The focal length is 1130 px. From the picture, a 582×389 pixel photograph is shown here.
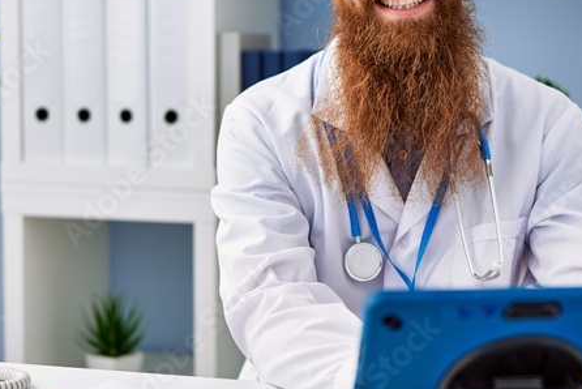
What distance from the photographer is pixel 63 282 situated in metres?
2.74

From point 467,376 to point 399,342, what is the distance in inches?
3.1

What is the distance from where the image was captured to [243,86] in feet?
8.00

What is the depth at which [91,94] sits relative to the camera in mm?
2455

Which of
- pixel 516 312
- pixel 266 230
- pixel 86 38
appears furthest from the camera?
pixel 86 38

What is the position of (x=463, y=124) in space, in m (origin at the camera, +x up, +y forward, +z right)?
(0.11, 1.78, 0.27)

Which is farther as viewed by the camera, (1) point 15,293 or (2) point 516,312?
(1) point 15,293

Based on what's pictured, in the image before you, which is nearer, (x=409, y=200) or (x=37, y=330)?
(x=409, y=200)

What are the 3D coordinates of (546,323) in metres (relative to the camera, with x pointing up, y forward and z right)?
(-0.11, 1.00, 0.22)

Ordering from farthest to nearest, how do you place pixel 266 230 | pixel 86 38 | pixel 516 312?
pixel 86 38, pixel 266 230, pixel 516 312

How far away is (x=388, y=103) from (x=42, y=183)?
997mm

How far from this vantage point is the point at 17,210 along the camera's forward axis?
99.3 inches

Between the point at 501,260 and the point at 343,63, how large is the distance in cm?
41

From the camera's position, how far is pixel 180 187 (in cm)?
242

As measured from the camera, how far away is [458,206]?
1677 millimetres

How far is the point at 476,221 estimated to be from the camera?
1726 millimetres

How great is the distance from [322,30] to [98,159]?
632 mm

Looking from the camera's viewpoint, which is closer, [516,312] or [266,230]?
[516,312]

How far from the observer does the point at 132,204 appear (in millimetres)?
2458

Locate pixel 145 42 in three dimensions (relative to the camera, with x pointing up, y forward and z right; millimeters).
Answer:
(327, 2423, -314)

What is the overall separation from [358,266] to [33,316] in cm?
116

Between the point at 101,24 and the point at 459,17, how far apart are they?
90 centimetres

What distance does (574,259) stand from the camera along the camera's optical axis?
5.35ft
